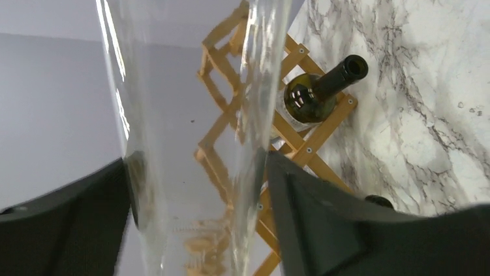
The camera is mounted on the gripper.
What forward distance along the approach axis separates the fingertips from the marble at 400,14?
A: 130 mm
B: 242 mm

B

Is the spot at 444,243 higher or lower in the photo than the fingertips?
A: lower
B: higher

A

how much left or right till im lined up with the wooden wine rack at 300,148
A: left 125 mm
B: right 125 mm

B

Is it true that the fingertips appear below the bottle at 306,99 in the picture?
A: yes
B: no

A

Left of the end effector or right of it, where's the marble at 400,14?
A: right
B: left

A

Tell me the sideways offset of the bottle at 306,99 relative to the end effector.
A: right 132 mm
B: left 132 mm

A

